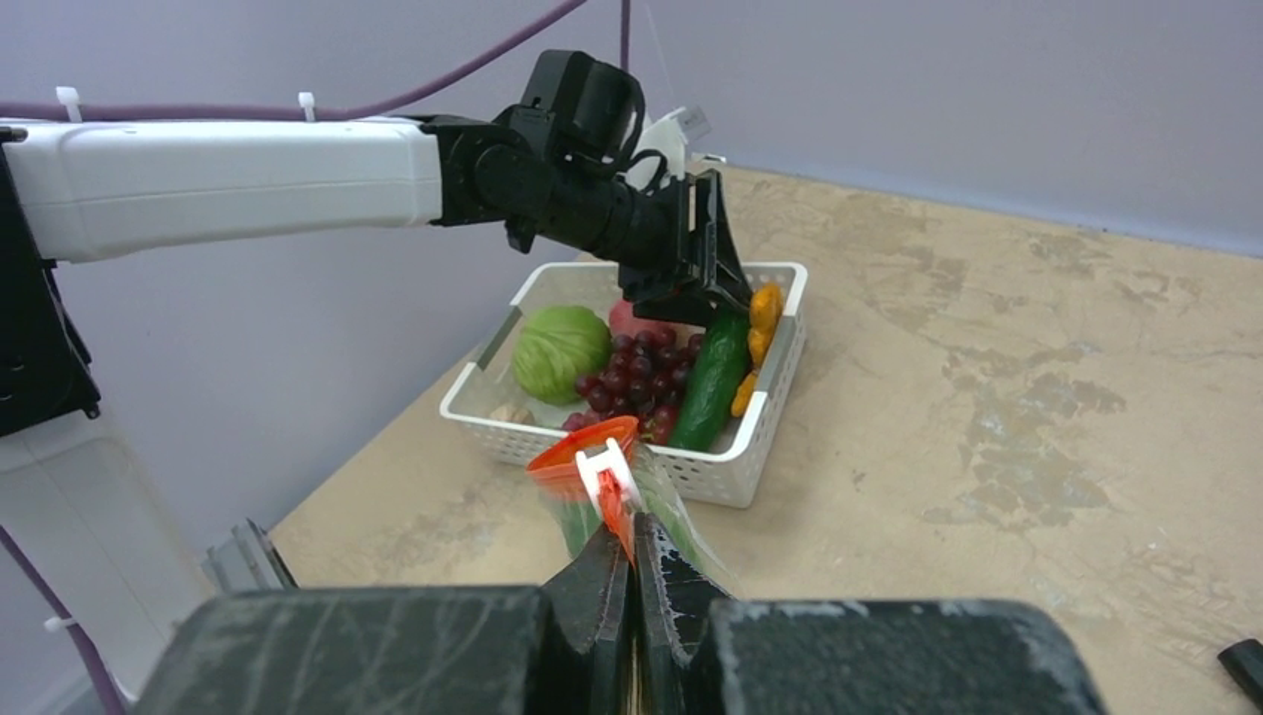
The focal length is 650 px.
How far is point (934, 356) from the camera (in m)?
0.548
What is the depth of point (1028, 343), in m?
0.526
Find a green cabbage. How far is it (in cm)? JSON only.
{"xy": [563, 343], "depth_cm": 59.8}
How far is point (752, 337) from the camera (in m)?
0.504
